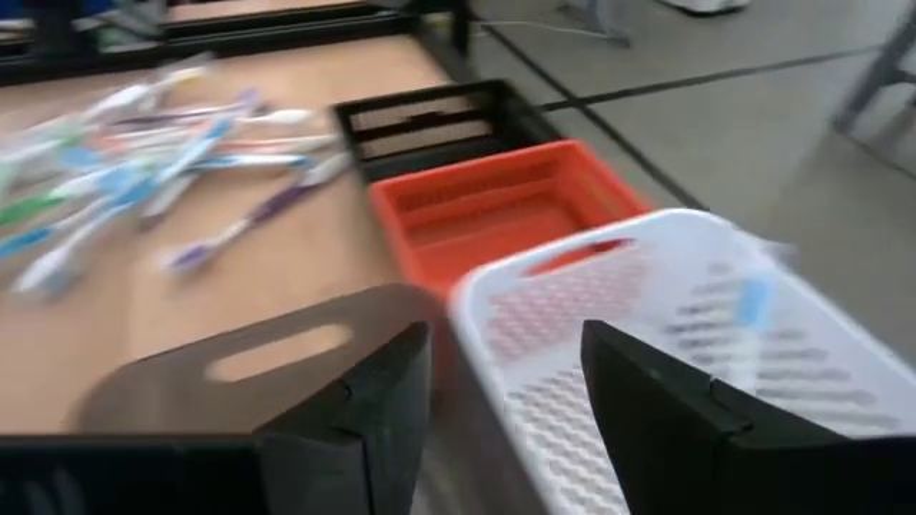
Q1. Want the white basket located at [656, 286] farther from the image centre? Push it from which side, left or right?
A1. left

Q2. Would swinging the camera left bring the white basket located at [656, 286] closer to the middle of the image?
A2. no

